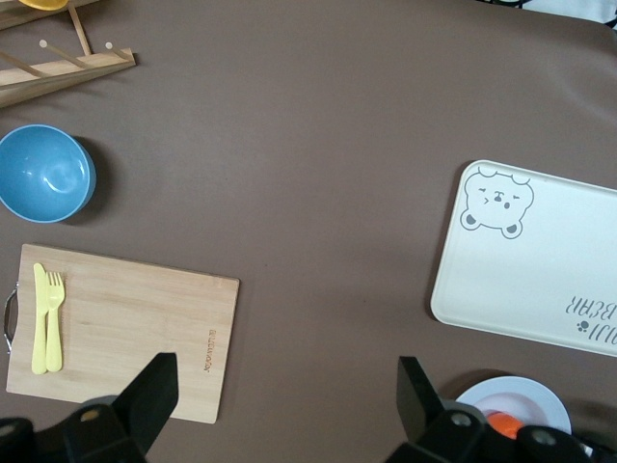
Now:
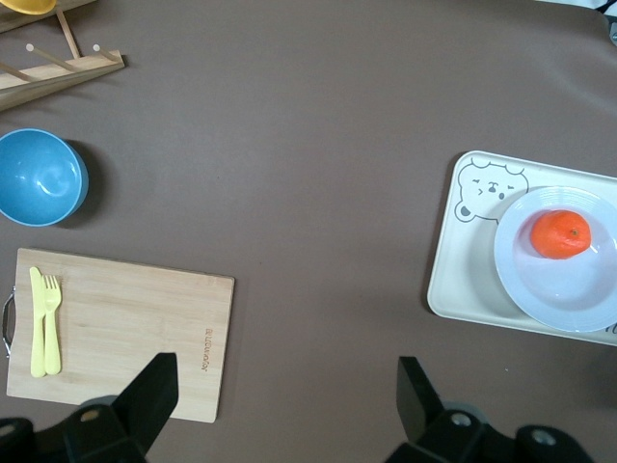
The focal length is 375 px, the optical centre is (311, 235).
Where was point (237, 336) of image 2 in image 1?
[240, 337]
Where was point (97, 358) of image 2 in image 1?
[99, 356]
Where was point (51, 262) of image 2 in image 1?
[56, 259]
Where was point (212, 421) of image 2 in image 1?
[213, 421]
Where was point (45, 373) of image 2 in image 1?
[46, 370]
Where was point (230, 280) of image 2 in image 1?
[235, 281]
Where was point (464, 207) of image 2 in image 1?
[469, 216]
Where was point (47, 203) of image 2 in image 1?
[54, 199]
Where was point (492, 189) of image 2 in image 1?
[497, 198]
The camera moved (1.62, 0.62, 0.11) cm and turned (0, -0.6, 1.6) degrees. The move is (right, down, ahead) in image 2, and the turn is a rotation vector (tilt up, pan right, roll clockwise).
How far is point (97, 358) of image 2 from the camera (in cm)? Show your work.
Match in image 1: (99, 356)
Lens distortion: small
Without the rotation = (99, 356) rotated by (0, 0.6, -1.6) degrees = (108, 361)
Disparity in x = 108 − 97 = 11 px
Pixels from centre = 108 − 311 = -203 px
Depth = (focal length × move right − pixels from centre × move ahead) / disparity = (375 × 1.62 − (-203) × 0.11) / 11 = (607.5 − (-22.33)) / 11 = 629.83 / 11 = 57.3 cm
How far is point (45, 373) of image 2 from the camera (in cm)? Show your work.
Match in image 1: (46, 370)
Lens distortion: small
Without the rotation = (46, 370) rotated by (0, 0.6, -1.6) degrees = (56, 376)
Disparity in x = 56 − 45 = 11 px
Pixels from centre = 56 − 311 = -255 px
Depth = (focal length × move right − pixels from centre × move ahead) / disparity = (375 × 1.62 − (-255) × 0.11) / 11 = (607.5 − (-28.05)) / 11 = 635.55 / 11 = 57.8 cm
